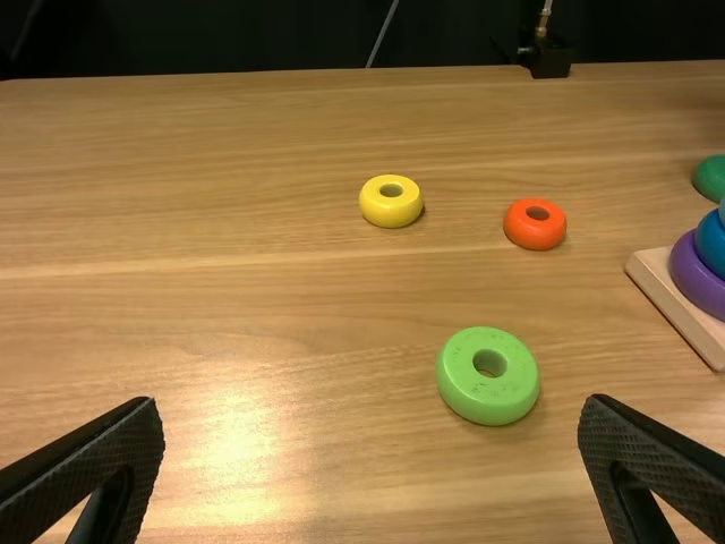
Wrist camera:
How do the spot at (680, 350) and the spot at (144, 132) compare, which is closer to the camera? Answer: the spot at (680, 350)
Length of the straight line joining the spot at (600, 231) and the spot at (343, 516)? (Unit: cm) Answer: 27.0 cm
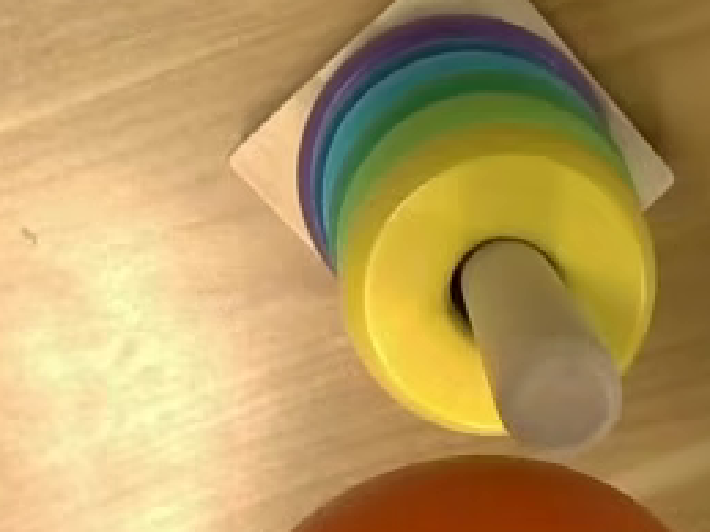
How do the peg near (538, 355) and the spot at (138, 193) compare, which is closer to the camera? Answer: the peg near (538, 355)
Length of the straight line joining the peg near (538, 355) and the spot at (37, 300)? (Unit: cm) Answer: 22.0 cm
